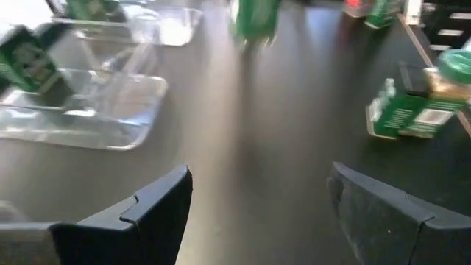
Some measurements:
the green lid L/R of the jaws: right
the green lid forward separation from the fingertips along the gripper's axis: 0.166 metres
